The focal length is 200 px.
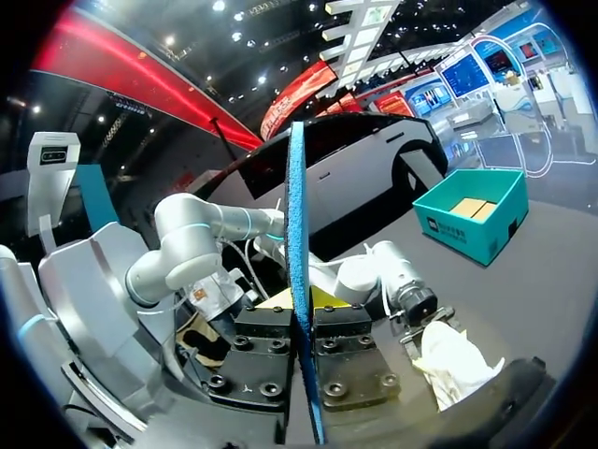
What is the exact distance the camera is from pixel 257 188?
2.661 meters

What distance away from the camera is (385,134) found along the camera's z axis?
2.435 m

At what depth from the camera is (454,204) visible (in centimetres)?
67.8

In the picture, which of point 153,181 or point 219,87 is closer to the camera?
point 219,87

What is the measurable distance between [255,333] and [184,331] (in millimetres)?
2067

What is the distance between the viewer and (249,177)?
264.9 cm

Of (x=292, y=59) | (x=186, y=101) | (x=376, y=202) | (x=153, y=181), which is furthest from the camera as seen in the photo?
(x=153, y=181)

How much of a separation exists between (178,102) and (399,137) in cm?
560.2

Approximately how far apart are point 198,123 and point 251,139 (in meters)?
1.869

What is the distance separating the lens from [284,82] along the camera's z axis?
5.460 meters

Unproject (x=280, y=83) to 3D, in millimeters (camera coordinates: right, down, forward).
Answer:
(-742, -4330, 5453)

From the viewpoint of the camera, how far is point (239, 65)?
13.952ft

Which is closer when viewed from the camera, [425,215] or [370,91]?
[425,215]

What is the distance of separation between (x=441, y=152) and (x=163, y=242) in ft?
11.538

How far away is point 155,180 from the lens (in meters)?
5.322

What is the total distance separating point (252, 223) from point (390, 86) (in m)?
7.562

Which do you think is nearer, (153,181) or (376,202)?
(376,202)

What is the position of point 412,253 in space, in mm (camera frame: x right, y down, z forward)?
(403, 137, 645)

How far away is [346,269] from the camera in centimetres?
46.8

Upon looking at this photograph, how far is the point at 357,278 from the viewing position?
44.5 centimetres

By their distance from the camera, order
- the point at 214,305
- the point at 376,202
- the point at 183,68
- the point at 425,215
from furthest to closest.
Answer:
the point at 183,68 > the point at 376,202 > the point at 214,305 > the point at 425,215

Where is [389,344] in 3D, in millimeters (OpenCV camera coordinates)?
(207, 311, 371)

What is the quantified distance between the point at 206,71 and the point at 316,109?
361.6 centimetres
